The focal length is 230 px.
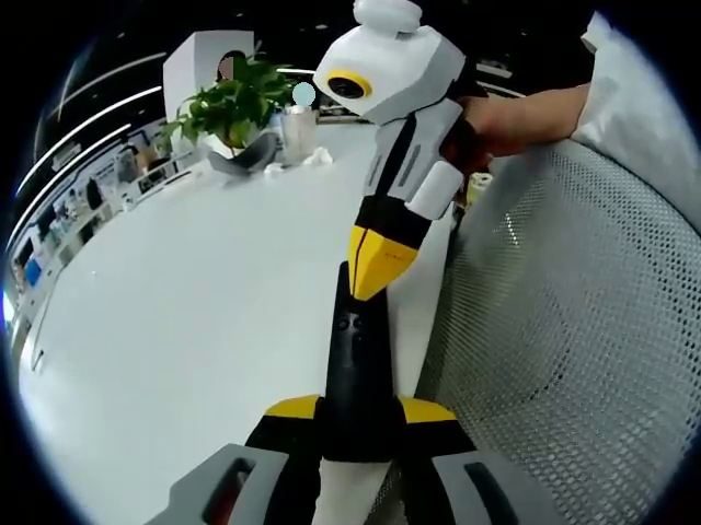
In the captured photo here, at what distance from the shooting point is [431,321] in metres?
0.167

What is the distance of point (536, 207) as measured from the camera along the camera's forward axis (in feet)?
0.410

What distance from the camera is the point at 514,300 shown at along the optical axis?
0.124m

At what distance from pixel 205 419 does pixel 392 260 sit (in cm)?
16.1

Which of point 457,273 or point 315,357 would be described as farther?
point 457,273

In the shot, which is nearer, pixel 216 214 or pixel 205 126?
pixel 216 214

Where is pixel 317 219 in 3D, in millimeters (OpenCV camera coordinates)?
(-58, -79, 280)

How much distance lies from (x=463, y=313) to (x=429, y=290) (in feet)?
0.117

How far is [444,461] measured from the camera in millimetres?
52

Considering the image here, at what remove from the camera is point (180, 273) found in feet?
0.700

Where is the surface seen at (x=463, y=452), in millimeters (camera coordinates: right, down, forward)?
(34, 58, 57)

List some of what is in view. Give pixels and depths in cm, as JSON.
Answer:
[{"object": "desk", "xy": [197, 328], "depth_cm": 16.1}, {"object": "black remote control", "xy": [356, 383], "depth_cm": 10.9}]

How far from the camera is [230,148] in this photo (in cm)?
44.3

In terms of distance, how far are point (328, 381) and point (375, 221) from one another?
0.094m

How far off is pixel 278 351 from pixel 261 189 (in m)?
0.339

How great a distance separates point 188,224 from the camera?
0.304 metres

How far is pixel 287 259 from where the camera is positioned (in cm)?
22.4

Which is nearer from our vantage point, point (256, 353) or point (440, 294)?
point (256, 353)
